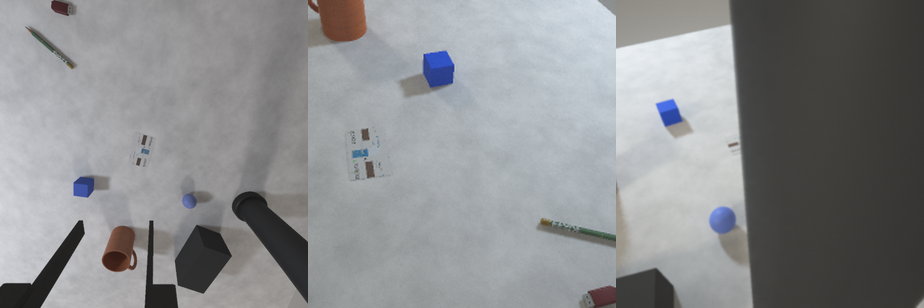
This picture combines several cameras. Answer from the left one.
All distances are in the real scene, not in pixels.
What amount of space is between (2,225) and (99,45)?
61.0 cm

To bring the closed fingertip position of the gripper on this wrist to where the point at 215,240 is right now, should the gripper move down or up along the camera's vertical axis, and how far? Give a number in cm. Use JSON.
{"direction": "down", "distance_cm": 18.7}

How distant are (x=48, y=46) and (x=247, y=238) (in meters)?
0.741

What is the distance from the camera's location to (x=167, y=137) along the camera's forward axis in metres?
0.374

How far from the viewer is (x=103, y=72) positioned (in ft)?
1.101

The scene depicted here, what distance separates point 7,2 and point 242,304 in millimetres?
1112

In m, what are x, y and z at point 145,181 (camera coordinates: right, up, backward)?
(-0.026, -0.079, -0.411)

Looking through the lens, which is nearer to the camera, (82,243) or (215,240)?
(215,240)

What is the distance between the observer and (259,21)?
0.303 m

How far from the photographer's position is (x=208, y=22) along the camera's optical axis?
30.5 centimetres

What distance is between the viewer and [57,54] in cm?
32.0

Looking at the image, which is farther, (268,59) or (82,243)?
(82,243)

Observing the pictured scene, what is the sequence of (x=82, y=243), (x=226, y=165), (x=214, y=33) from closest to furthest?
1. (x=214, y=33)
2. (x=226, y=165)
3. (x=82, y=243)

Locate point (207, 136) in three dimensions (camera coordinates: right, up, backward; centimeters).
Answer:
(13.8, 4.4, -37.2)

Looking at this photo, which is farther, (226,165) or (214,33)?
(226,165)

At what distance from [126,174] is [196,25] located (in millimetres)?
380

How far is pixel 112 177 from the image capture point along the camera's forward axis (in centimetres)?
40.9

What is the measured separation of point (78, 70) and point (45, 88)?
3.72 inches

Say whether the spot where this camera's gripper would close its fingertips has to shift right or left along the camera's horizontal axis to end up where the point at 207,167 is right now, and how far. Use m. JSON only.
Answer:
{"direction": "right", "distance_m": 0.178}

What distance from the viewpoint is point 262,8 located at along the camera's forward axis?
0.975ft

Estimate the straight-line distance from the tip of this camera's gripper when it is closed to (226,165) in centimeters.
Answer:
35.5

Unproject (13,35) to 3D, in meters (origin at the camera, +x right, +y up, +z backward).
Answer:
(-0.309, 0.260, -0.318)

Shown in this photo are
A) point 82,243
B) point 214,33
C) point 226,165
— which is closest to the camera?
point 214,33

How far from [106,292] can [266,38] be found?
0.900 m

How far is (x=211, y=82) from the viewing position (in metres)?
0.337

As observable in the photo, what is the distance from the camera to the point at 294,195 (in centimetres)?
41.3

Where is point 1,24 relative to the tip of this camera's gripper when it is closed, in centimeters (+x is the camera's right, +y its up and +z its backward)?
(-29.9, 33.9, -19.3)
